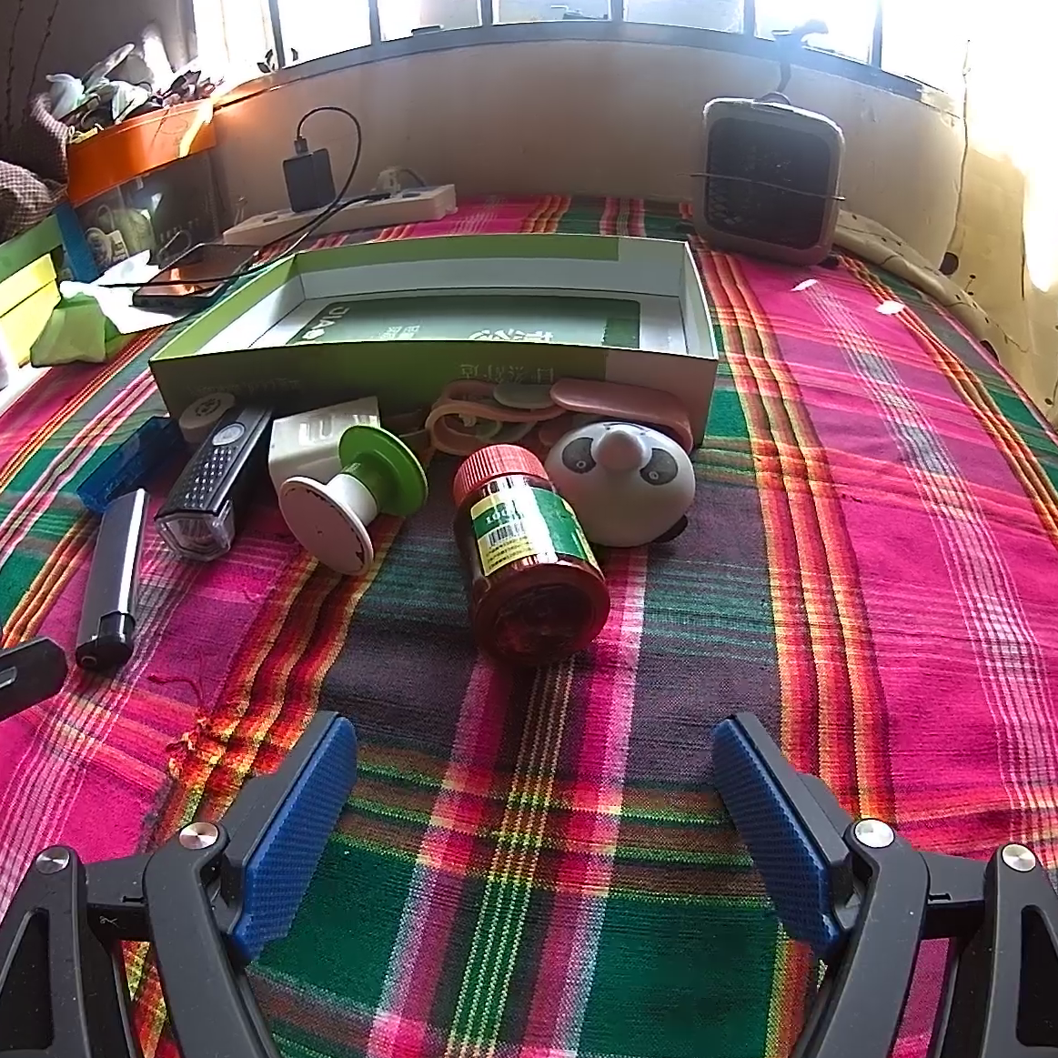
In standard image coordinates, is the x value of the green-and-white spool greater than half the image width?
no
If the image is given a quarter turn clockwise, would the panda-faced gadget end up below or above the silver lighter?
below
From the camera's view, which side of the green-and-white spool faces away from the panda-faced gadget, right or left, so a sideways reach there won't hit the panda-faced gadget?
left
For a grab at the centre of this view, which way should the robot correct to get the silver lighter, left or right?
left
